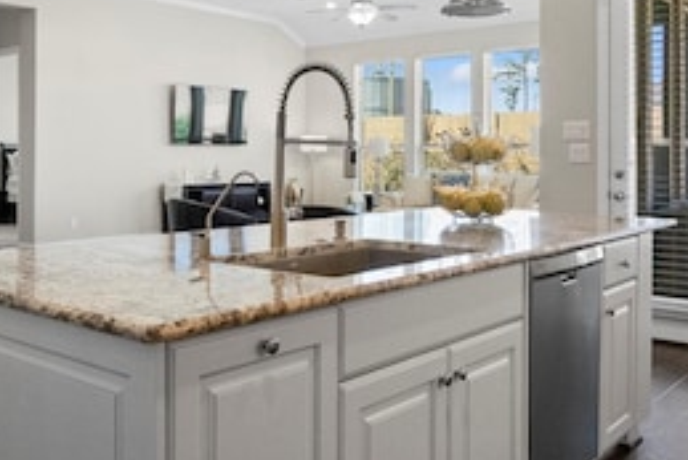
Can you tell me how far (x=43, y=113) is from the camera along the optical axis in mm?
8105

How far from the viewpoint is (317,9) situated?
10158mm

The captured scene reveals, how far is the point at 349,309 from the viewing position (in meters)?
1.65

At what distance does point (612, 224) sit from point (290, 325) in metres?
2.11

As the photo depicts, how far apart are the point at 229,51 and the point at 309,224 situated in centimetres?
792

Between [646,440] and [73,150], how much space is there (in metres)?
6.78

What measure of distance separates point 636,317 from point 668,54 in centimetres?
222

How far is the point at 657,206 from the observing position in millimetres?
4903

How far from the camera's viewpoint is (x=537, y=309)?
242cm

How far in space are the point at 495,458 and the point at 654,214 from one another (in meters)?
3.10

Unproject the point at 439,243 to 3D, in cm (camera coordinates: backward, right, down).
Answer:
(-249, 28, 3)

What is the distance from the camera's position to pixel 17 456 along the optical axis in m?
1.51

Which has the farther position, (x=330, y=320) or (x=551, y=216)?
(x=551, y=216)

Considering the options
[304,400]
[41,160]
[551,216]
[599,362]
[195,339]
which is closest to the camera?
[195,339]

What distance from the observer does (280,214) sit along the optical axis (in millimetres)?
2433

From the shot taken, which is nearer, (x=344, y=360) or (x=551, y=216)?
(x=344, y=360)

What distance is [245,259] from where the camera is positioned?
2.11 metres

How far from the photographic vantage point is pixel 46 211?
818 centimetres

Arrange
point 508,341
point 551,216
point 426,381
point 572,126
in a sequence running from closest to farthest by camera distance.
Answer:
1. point 426,381
2. point 508,341
3. point 551,216
4. point 572,126

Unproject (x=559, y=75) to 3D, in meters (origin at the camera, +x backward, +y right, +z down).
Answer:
(-5.09, 1.33, -0.99)

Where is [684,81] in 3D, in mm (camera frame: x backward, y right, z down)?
(-4755, 1932, -882)

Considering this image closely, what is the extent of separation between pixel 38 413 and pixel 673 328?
4296 millimetres

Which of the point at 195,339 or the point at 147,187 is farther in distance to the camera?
the point at 147,187
